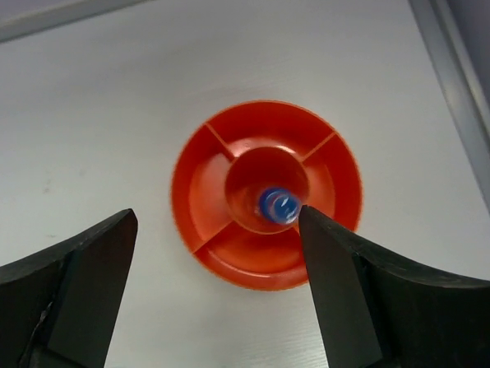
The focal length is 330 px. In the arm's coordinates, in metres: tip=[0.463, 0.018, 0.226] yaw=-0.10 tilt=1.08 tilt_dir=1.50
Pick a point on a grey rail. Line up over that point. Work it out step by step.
Grey rail: at (450, 55)
Where the gripper would land: (231, 226)
Error right in the picture ≈ 0.252 m
Error up in the picture ≈ 0.193 m
Picture right, in the arm's axes = (cos(yaw), sin(yaw)) = (cos(-0.10), sin(-0.10)) = (0.995, -0.100)
Picture up, in the arm's axes = (-sin(yaw), cos(yaw)) = (0.100, 0.995)
Move = error right * picture right + error up * picture up = 0.252 * (0.995, -0.100) + 0.193 * (0.100, 0.995) = (0.270, 0.167) m
Goal = tip + move = (0.463, 0.018) + (0.270, 0.167) = (0.733, 0.185) m
Distance to move = sqrt(0.270^2 + 0.167^2) = 0.317 m
Lined up to begin with (within 0.02 m)? 0.317 >= 0.02, so no
